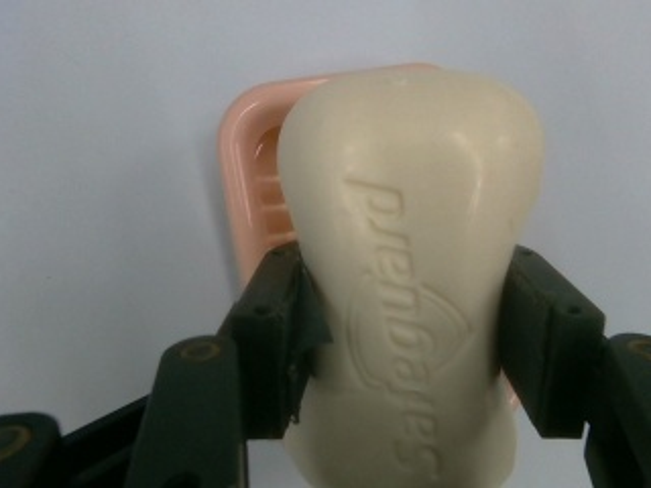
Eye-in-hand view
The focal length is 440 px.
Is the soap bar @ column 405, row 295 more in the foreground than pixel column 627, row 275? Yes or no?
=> yes
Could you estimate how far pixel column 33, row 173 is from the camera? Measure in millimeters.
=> 158 millimeters, roughly.
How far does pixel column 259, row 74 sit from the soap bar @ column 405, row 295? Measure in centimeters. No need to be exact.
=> Approximately 12 centimeters.
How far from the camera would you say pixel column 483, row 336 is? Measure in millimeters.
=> The depth is 78 millimeters.
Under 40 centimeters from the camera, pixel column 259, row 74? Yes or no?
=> yes
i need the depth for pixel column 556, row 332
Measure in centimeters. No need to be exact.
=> It's about 7 centimeters away.
